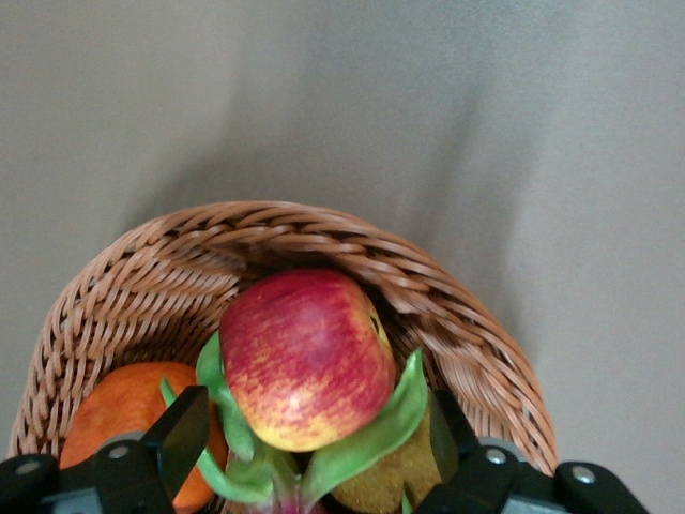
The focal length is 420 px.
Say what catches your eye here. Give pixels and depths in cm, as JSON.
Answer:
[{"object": "orange", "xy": [123, 411], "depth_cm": 18.1}, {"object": "apple", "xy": [306, 373], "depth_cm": 14.6}]

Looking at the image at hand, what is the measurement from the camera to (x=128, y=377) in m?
0.193

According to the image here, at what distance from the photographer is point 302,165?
21.8 centimetres

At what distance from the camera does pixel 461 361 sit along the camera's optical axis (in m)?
0.176

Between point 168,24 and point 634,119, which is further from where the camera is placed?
point 168,24

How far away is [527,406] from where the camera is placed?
0.157 m

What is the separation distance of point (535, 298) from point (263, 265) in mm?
140

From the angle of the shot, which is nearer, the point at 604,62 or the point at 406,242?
the point at 406,242

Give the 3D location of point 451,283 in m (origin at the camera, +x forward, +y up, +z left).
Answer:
(0.154, -0.008, -0.039)

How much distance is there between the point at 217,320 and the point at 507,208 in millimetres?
167

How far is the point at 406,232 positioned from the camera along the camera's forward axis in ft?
0.711

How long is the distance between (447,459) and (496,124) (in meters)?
0.153

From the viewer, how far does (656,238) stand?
0.200 metres

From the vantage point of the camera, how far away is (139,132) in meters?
0.227

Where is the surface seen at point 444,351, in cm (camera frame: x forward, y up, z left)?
(19.1, -4.1, -4.6)

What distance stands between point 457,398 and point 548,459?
46 millimetres

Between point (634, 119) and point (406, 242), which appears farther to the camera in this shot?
point (634, 119)

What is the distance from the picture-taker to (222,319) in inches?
6.65
